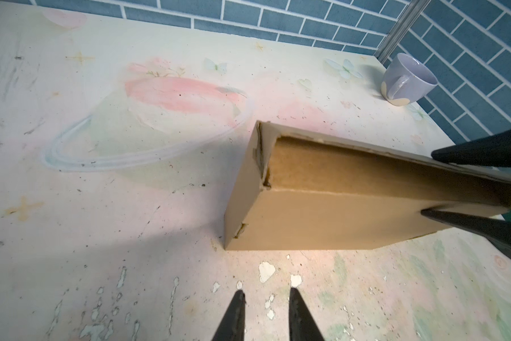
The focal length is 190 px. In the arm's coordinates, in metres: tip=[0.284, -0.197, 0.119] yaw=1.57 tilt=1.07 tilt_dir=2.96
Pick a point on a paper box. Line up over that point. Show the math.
Paper box: pixel (324, 218)
Where the gripper would land: (225, 308)
Gap right in the picture ≈ 0.049 m
Gap up in the picture ≈ 0.048 m
Picture right, in the arm's axes = (cos(yaw), sin(yaw)) = (cos(1.57), sin(1.57)) = (0.001, 1.000)
Picture up, in the arm's axes = (-sin(yaw), cos(yaw)) = (-1.000, 0.001)
Move = gap right × picture right + gap up × picture up = 0.049 × (0.001, 1.000) + 0.048 × (-1.000, 0.001) = (-0.048, 0.049) m
New position = tip + move = (0.284, -0.197) + (-0.048, 0.049) = (0.236, -0.148) m
Distance to move = √((-0.048)² + 0.049²) = 0.069 m
Lined up to begin with (within 0.02 m)? 0.069 ≥ 0.02, so no
